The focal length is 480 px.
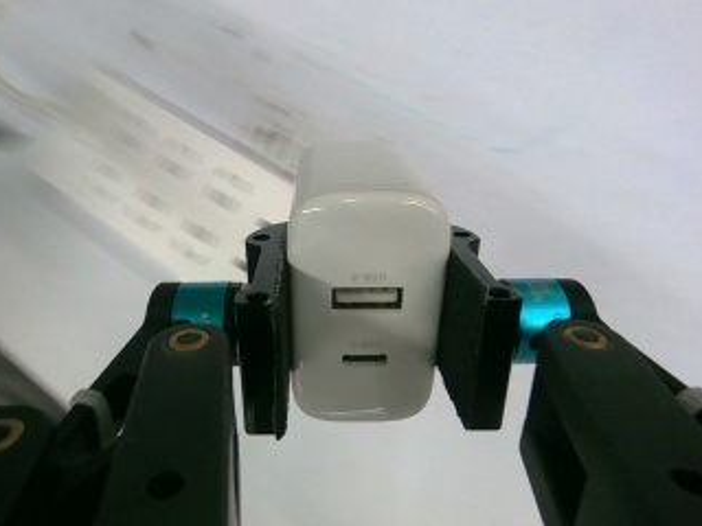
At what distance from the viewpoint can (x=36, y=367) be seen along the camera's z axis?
0.336m

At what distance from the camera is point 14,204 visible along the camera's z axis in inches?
14.15

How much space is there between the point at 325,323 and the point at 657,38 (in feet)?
0.968

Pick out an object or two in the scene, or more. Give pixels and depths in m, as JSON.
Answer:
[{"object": "power strip", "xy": [165, 187], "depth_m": 0.302}, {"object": "mat", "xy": [615, 132], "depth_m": 0.284}, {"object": "charger", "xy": [369, 296], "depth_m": 0.098}]

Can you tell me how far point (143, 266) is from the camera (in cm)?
32.9

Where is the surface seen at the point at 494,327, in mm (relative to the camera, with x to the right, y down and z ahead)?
(25, 11, 85)

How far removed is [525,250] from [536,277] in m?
0.016

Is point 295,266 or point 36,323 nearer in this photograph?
point 295,266

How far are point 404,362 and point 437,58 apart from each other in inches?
10.16

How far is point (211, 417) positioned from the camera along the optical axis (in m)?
0.056

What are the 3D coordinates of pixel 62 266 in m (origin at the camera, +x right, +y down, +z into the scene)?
(-0.218, 0.002, 0.343)

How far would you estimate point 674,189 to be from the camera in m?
0.274

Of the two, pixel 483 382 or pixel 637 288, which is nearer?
pixel 483 382

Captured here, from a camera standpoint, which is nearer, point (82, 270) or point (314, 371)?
point (314, 371)

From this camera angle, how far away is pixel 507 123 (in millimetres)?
296

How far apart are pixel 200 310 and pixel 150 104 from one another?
27.4 cm

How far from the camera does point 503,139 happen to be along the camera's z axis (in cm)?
29.5

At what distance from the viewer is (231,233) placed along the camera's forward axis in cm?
28.9
